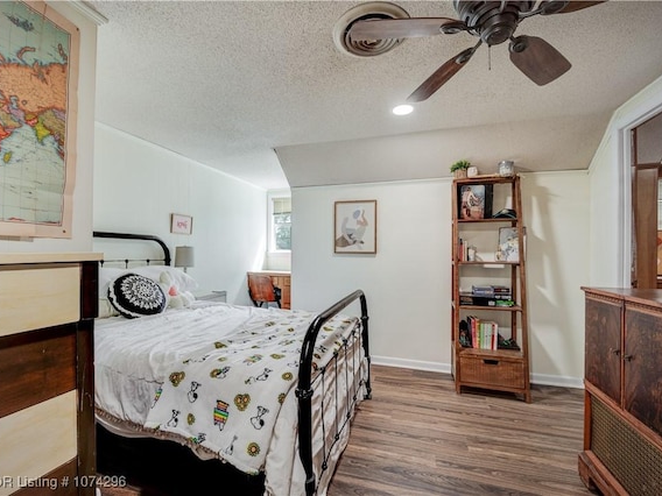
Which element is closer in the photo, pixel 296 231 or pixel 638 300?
pixel 638 300

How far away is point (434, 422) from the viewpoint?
8.02 ft

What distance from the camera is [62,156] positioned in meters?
1.32

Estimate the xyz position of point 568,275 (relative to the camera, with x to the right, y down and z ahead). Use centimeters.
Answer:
(235, 27, 324)

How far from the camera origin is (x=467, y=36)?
1.66 metres

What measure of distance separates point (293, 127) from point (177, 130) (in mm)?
1112

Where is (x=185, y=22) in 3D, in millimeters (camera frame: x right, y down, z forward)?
(-710, -1099, 1510)

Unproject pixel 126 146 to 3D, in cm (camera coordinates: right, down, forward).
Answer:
(-203, -101, 305)

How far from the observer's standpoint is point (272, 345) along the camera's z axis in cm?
190

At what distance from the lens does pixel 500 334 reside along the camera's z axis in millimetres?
3319

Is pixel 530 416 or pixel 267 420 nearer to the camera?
pixel 267 420

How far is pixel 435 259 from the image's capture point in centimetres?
356

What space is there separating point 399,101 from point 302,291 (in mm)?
2501

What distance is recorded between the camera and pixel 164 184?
11.6 ft

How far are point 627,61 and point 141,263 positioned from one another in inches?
163

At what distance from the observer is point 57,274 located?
730 millimetres

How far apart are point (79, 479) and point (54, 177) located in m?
1.15

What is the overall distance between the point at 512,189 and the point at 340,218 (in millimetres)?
1820

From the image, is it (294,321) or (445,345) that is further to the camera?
(445,345)

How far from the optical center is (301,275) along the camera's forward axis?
4.03 m

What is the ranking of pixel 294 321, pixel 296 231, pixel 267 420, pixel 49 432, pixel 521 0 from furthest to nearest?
pixel 296 231, pixel 294 321, pixel 267 420, pixel 521 0, pixel 49 432

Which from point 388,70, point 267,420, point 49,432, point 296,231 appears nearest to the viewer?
point 49,432

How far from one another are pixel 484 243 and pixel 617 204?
113 cm
